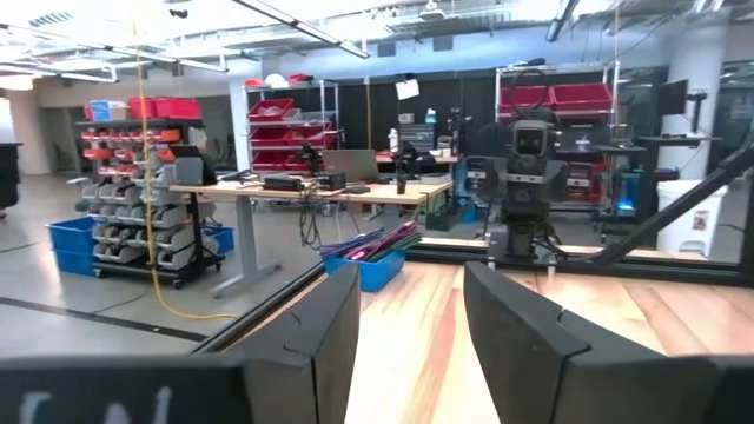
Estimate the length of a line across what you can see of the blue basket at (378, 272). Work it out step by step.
True size ≈ 5.4 cm
Opposite edges: (364, 261), (368, 291)
Size in pixels = √((368 − 364)² + (291 − 261)²) = 30 px
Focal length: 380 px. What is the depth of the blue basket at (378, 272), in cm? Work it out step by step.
Depth = focal length × true size / size in pixels = 380 × 5.4 / 30 = 68.4 cm
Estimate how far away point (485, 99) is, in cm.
466.2
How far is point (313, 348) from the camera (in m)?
0.061
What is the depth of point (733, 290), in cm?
61.4
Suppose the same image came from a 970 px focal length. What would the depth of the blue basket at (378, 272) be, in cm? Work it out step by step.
Depth = focal length × true size / size in pixels = 970 × 5.4 / 30 = 174.6 cm
